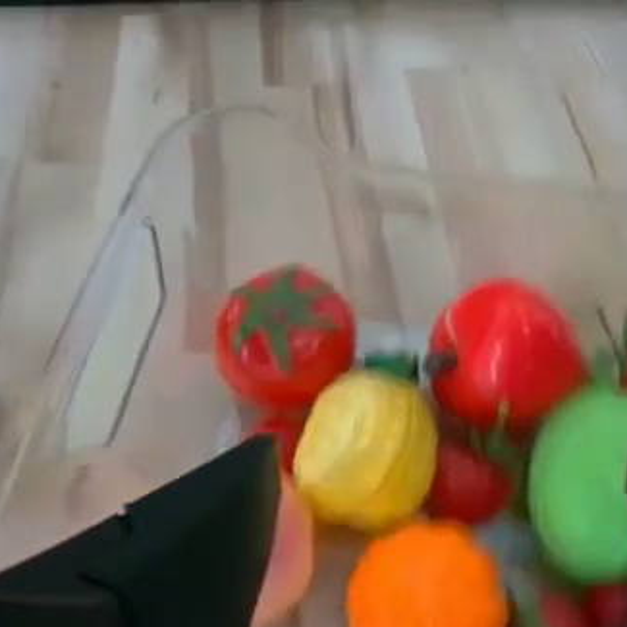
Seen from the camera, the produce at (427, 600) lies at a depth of 7 inches.
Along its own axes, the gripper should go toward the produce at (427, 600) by 0 inches left and 3 inches down.
